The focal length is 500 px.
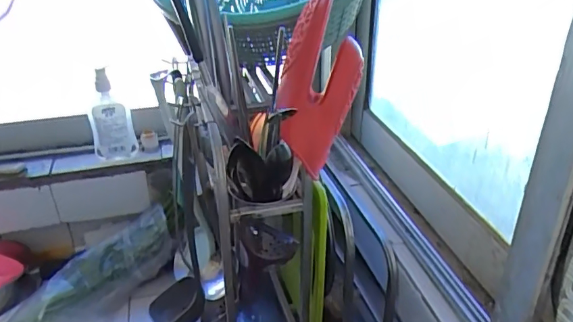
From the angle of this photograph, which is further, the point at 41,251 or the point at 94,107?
the point at 41,251

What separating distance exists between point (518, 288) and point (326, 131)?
224 mm

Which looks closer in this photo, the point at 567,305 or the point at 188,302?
the point at 567,305

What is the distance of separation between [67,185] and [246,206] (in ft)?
1.35

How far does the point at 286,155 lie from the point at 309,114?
47 mm

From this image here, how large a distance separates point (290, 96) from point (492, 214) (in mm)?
258

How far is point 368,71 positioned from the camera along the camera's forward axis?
80.0 cm

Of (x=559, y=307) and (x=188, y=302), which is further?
(x=188, y=302)

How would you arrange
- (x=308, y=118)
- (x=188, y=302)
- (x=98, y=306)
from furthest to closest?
(x=98, y=306) → (x=188, y=302) → (x=308, y=118)

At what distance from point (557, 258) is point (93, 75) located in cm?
65.3

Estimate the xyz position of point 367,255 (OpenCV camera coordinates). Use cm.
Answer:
(11.9, 13.9, 73.1)

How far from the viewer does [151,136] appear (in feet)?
2.74

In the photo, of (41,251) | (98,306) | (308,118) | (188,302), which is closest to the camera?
(308,118)

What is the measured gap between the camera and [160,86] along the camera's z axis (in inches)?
25.03

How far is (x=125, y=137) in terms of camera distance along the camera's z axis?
2.630ft

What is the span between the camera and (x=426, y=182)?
26.63 inches

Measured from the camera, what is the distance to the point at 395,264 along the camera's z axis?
24.69 inches

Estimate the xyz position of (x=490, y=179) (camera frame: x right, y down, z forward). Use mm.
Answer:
(229, 21, 556)

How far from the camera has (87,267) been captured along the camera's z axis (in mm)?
775

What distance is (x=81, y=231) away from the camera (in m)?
0.89

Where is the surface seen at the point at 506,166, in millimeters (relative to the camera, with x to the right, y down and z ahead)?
(236, 5, 534)

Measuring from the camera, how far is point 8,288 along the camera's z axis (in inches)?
31.64

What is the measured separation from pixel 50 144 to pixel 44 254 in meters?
0.21
